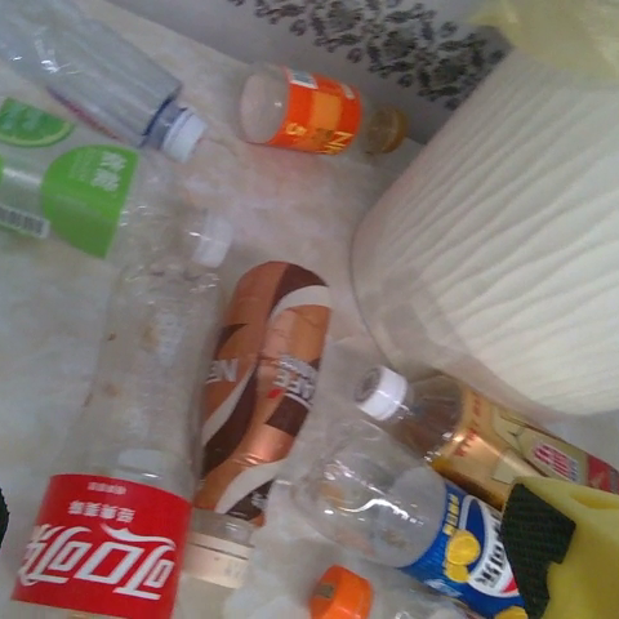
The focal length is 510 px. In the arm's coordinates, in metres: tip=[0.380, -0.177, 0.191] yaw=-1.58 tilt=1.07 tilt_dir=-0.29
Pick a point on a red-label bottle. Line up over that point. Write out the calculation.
Red-label bottle: at (102, 555)
Spot straight below the gripper: (103, 556)
Gap right in the image: about 0.000 m
Gap up in the image: about 0.000 m
Image right, in the arm's axes = (cos(yaw), sin(yaw)) = (cos(-1.58), sin(-1.58)) = (-0.009, -1.000)
Image up, in the arm's axes = (-sin(yaw), cos(yaw)) = (1.000, -0.009)
Move = gap right * image right + gap up * image up = 0.000 * (-0.009, -1.000) + 0.000 * (1.000, -0.009) = (0.000, 0.000) m
Target = tip + move = (0.380, -0.177) + (0.000, 0.000) = (0.380, -0.177) m
Distance to move = sqrt(0.000^2 + 0.000^2) = 0.000 m
Lined up already (within 0.02 m)? 0.000 < 0.02, so yes
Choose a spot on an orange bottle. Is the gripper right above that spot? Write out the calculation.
Orange bottle: at (302, 110)
Spot straight below the gripper: (103, 556)
Gap right in the image: about 0.095 m
Gap up in the image: about 0.301 m
Image right, in the arm's axes = (cos(yaw), sin(yaw)) = (cos(-1.58), sin(-1.58)) = (-0.009, -1.000)
Image up, in the arm's axes = (-sin(yaw), cos(yaw)) = (1.000, -0.009)
Move = gap right * image right + gap up * image up = 0.095 * (-0.009, -1.000) + 0.301 * (1.000, -0.009) = (0.300, -0.098) m
Target = tip + move = (0.380, -0.177) + (0.300, -0.098) = (0.680, -0.275) m
Distance to move = sqrt(0.300^2 + (-0.098)^2) = 0.316 m
Lined up (within 0.02 m)? 0.316 >= 0.02, so no
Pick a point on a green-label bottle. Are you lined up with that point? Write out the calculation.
Green-label bottle: at (57, 181)
Spot straight below the gripper: (103, 556)
Gap right in the image: about -0.050 m
Gap up in the image: about 0.167 m
Image right, in the arm's axes = (cos(yaw), sin(yaw)) = (cos(-1.58), sin(-1.58)) = (-0.009, -1.000)
Image up, in the arm's axes = (-sin(yaw), cos(yaw)) = (1.000, -0.009)
Move = gap right * image right + gap up * image up = -0.050 * (-0.009, -1.000) + 0.167 * (1.000, -0.009) = (0.167, 0.048) m
Target = tip + move = (0.380, -0.177) + (0.167, 0.048) = (0.547, -0.129) m
Distance to move = sqrt(0.167^2 + 0.048^2) = 0.174 m
Lined up (within 0.02 m)? 0.174 >= 0.02, so no
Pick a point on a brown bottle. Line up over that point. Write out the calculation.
Brown bottle: at (263, 387)
Spot straight below the gripper: (103, 556)
Gap right in the image: about 0.067 m
Gap up in the image: about 0.081 m
Image right, in the arm's axes = (cos(yaw), sin(yaw)) = (cos(-1.58), sin(-1.58)) = (-0.009, -1.000)
Image up, in the arm's axes = (-sin(yaw), cos(yaw)) = (1.000, -0.009)
Move = gap right * image right + gap up * image up = 0.067 * (-0.009, -1.000) + 0.081 * (1.000, -0.009) = (0.080, -0.068) m
Target = tip + move = (0.380, -0.177) + (0.080, -0.068) = (0.460, -0.245) m
Distance to move = sqrt(0.080^2 + (-0.068)^2) = 0.105 m
Lined up already (within 0.02 m)? 0.105 >= 0.02, so no
